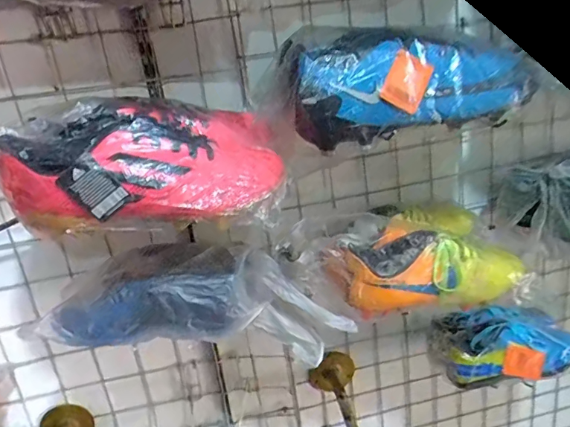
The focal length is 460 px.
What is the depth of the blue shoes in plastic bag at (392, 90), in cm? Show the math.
Endpoints: (295, 119), (539, 80)
Physical span ≈ 25.1 cm
Span in the image = √((539 - 295)² + (119 - 80)²) = 247 px
Distance from the camera = focal length · physical span / span in the image = 460 · 25.1 / 247 = 46.7 cm
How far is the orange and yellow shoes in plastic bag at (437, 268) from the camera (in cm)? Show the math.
Endpoints: (326, 273), (514, 254)
Physical span ≈ 23.1 cm
Span in the image = √((514 - 326)² + (273 - 254)²) = 189 px
Distance from the camera = focal length · physical span / span in the image = 460 · 23.1 / 189 = 56.2 cm
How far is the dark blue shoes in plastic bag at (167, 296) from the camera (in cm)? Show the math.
Endpoints: (55, 306), (355, 332)
Physical span ≈ 34.1 cm
Span in the image = √((355 - 55)² + (332 - 306)²) = 301 px
Distance from the camera = focal length · physical span / span in the image = 460 · 34.1 / 301 = 52.1 cm
